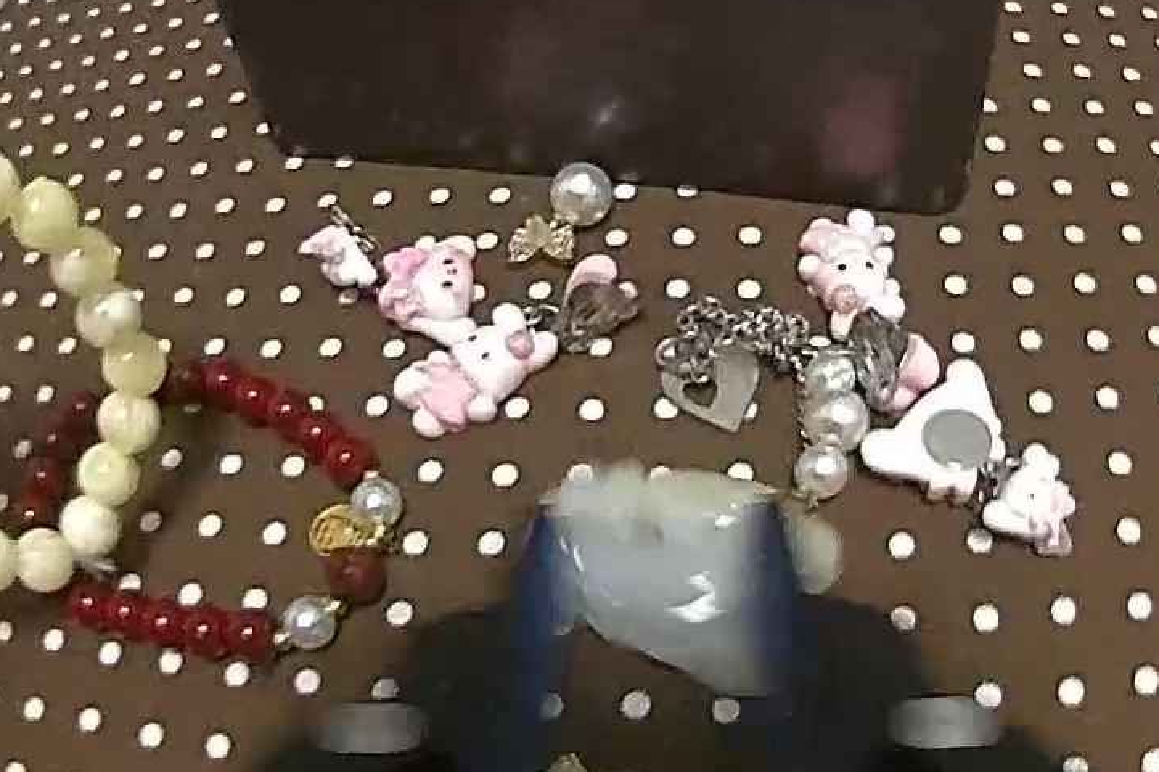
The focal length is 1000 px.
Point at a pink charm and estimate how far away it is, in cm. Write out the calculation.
Pixel: (454, 390)
Edges: (411, 422), (535, 329)
Span in the image = √((535 − 411)² + (422 − 329)²) = 155 px
Actual span ≈ 2.5 cm
Distance from the camera = focal length × actual span ÷ span in the image = 1000 × 2.5 ÷ 155 = 16.1 cm
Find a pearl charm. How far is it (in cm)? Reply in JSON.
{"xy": [579, 195], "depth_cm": 17.5}
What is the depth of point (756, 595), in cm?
11.2
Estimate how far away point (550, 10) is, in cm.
15.7
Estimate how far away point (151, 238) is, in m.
0.19
